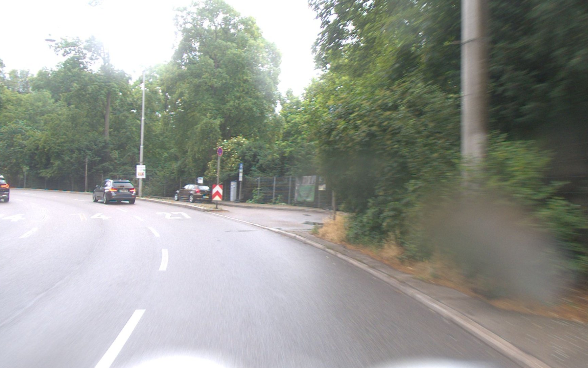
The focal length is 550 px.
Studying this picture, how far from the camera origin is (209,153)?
57.6 metres

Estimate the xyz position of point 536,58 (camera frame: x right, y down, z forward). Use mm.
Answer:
(3752, -1858, 8385)

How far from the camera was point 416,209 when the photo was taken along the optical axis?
34.4 ft

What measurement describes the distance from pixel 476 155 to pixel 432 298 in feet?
6.54

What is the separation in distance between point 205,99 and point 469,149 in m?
42.8

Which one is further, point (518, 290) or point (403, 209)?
point (403, 209)

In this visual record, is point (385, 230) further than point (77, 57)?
No

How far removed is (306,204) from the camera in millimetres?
35052

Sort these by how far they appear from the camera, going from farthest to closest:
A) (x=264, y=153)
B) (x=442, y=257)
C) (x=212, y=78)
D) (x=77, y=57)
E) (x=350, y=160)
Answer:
(x=77, y=57) → (x=212, y=78) → (x=264, y=153) → (x=350, y=160) → (x=442, y=257)

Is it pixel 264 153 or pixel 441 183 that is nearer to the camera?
pixel 441 183

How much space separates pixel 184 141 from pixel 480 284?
46.8 metres

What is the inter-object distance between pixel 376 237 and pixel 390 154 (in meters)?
1.80

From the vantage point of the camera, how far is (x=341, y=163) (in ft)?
42.7

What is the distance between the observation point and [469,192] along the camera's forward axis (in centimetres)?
784

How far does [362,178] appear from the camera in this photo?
12208 millimetres

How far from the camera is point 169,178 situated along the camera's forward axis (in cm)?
5559

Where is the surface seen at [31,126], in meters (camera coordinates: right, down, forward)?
(-37.29, -7.77, 78.26)

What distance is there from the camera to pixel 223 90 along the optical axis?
50.1m

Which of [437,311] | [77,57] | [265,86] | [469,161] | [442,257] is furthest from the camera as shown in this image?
[77,57]

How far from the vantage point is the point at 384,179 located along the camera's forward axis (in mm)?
11455

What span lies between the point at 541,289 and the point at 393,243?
4.39 m

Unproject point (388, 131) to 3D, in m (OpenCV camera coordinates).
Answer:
(2.04, -1.07, 11.71)

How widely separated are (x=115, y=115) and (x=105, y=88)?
1138 cm
